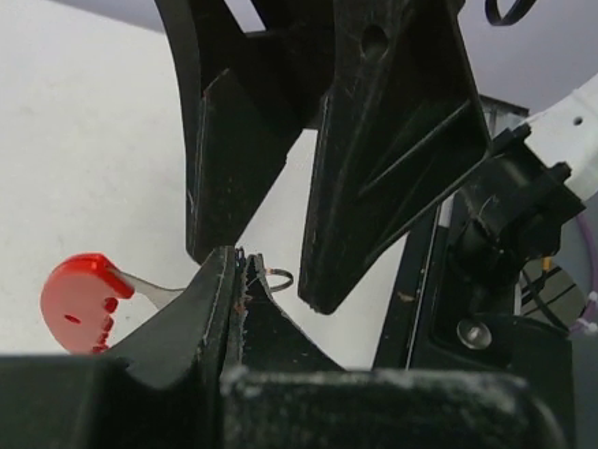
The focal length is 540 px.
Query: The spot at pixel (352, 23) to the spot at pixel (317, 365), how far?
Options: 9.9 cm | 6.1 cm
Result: 9.9 cm
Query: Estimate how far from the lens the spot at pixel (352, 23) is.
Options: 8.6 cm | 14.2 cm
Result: 14.2 cm
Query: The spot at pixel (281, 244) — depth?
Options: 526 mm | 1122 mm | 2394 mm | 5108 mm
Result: 526 mm
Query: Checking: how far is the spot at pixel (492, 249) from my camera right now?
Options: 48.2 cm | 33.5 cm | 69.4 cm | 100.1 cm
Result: 48.2 cm
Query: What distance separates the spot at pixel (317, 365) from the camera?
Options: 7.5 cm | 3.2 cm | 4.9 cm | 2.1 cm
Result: 7.5 cm
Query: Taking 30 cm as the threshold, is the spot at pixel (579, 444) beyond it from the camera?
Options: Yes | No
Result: Yes
